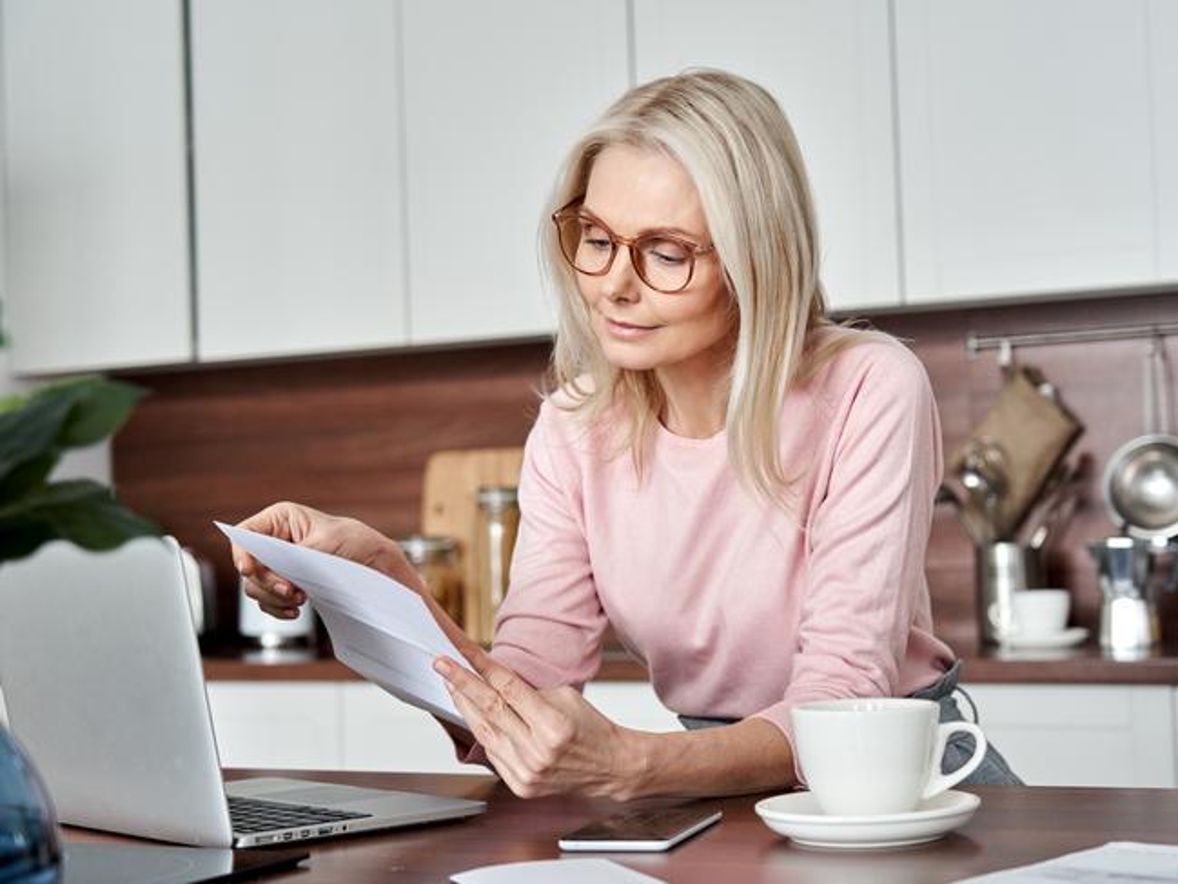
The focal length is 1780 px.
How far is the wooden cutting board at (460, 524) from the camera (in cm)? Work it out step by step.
Opposite edges: (512, 447), (475, 641)
Actual size ≈ 38.9 cm
Size in pixels = √((512 - 475)² + (641 - 447)²) = 197 px
Distance from the camera = focal length × actual size / size in pixels = 1780 × 38.9 / 197 = 351.5 cm
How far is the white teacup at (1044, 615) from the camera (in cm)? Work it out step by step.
Opposite edges: (1010, 611), (1070, 611)
Actual size ≈ 9.8 cm
Size in pixels = 1070 - 1010 = 60 px
Distance from the camera = focal length × actual size / size in pixels = 1780 × 9.8 / 60 = 290.7 cm
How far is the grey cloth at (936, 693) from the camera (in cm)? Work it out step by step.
Opposite edges: (678, 717), (1023, 783)
Actual size ≈ 35.1 cm
Size in pixels = √((1023 - 678)² + (783 - 717)²) = 351 px
Distance from the camera = focal length × actual size / size in pixels = 1780 × 35.1 / 351 = 178.0 cm
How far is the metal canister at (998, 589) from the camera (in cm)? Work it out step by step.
Opposite edges: (996, 542), (996, 646)
Actual size ≈ 17.7 cm
Size in pixels = 646 - 542 = 104 px
Distance from the camera = focal length × actual size / size in pixels = 1780 × 17.7 / 104 = 302.9 cm
